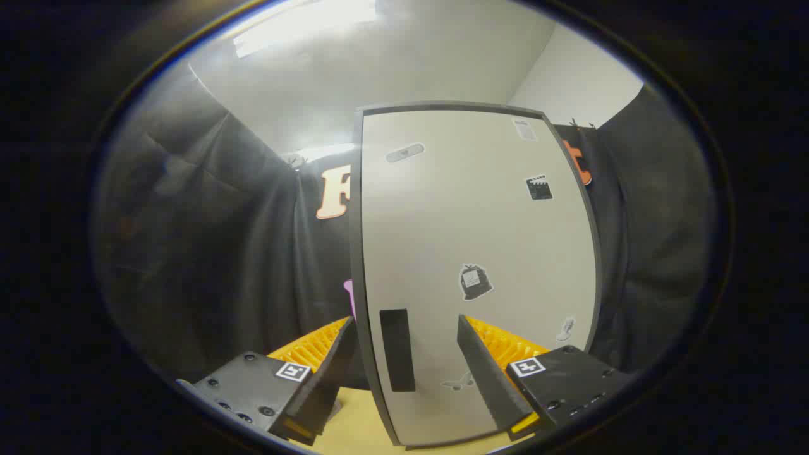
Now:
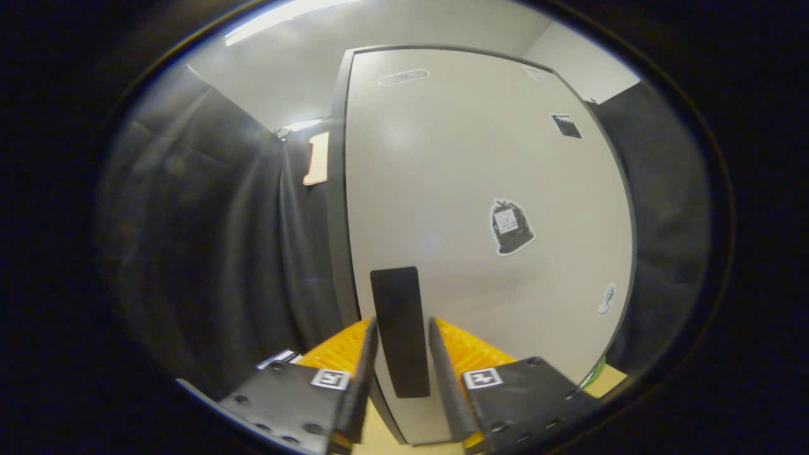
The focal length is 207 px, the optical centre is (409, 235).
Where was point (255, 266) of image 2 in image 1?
[269, 289]
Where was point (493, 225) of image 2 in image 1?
[461, 281]
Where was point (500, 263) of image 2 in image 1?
[466, 306]
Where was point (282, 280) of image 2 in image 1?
[294, 303]
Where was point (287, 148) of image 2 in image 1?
[301, 179]
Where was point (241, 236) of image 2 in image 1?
[258, 261]
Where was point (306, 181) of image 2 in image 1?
[319, 214]
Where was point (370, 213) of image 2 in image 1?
[380, 274]
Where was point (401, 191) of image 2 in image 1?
[400, 260]
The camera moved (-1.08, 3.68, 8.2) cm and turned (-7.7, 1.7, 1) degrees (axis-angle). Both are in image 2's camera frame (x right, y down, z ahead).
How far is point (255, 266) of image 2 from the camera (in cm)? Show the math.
In image 1: (269, 289)
Lens distortion: too large to triangulate
Estimated depth ~ 59.8 cm
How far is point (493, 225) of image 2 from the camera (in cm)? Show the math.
In image 1: (461, 281)
Lens distortion: too large to triangulate
Estimated depth ~ 15.0 cm
